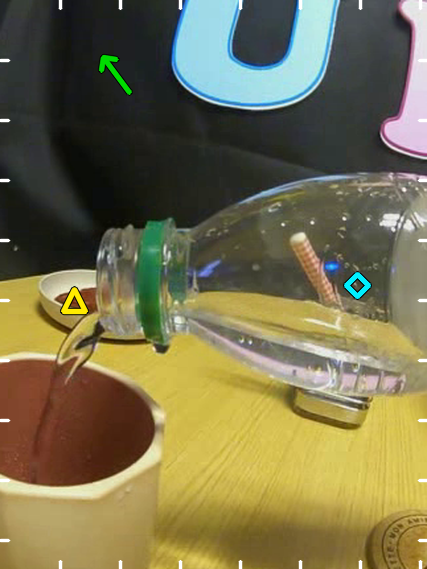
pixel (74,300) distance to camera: 23.3 inches
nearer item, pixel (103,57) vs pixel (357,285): Pixel (357,285)
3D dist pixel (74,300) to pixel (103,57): 20.9 inches
